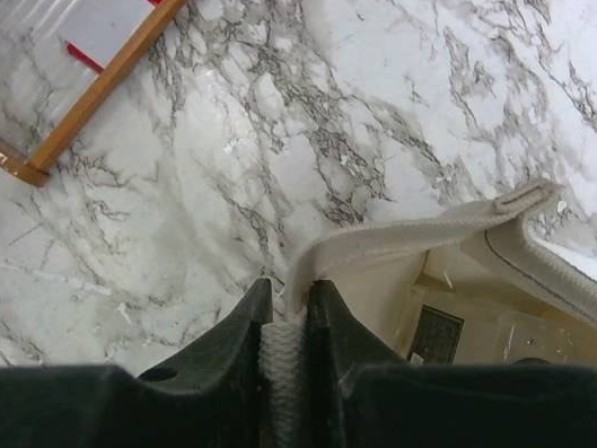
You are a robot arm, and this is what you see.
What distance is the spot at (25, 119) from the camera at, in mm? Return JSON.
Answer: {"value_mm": 366}
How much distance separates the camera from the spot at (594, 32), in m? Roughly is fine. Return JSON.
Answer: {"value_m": 0.41}
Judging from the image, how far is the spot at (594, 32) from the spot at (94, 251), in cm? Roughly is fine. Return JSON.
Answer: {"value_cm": 49}
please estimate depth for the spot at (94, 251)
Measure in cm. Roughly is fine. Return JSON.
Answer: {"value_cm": 37}
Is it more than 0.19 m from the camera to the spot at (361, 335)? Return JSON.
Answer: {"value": false}
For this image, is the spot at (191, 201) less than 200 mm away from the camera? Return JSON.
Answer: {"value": false}
